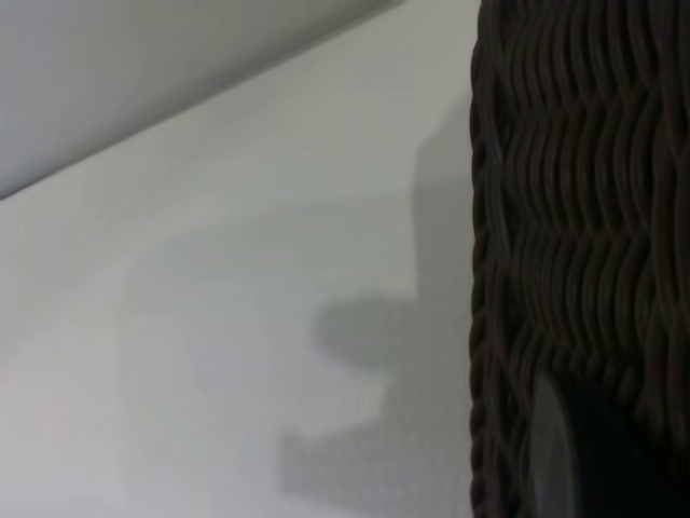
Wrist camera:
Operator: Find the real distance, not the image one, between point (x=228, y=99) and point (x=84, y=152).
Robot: 8.6 cm.
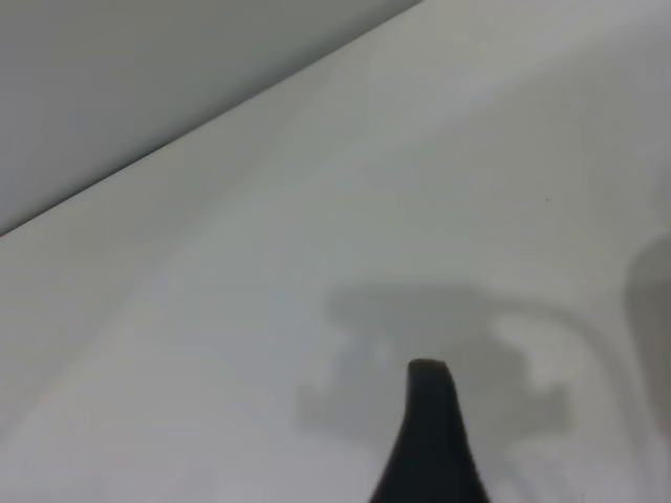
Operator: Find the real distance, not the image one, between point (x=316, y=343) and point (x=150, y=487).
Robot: 14.7 cm.
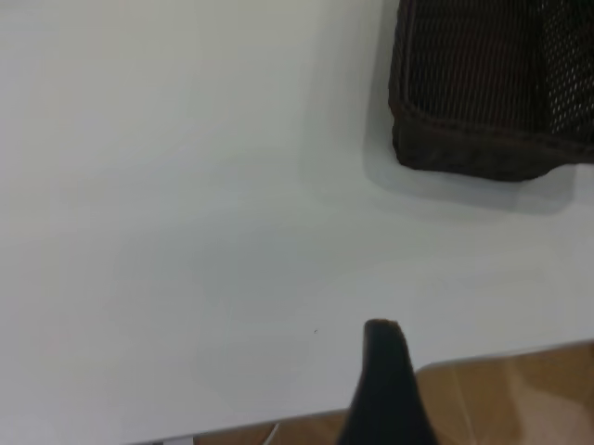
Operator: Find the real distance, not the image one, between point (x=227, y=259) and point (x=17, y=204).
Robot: 20.3 cm.
